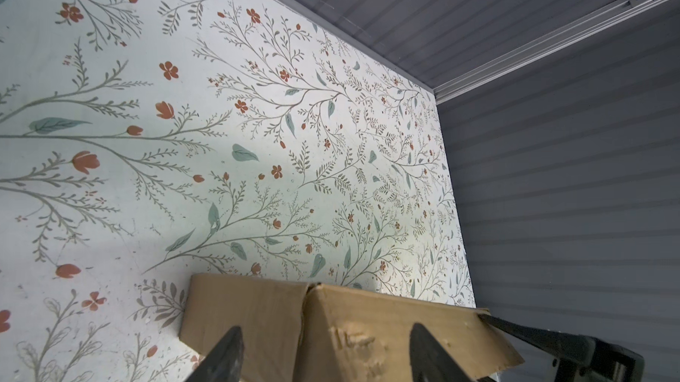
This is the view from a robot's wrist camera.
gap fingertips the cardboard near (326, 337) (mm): 15
